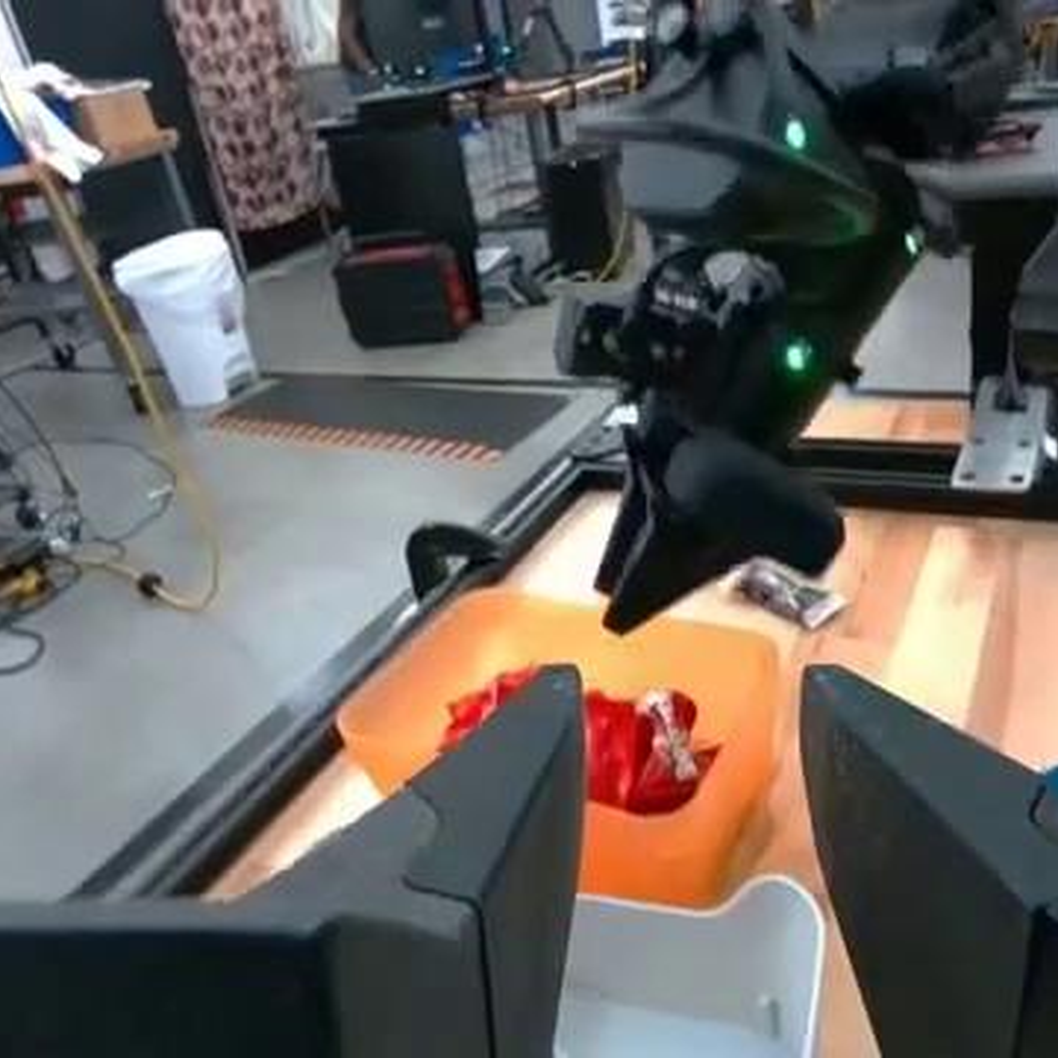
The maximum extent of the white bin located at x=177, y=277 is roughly 0.6 metres.
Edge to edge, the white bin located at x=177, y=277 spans 0.4 metres.
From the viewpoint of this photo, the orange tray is 0.4 metres away.
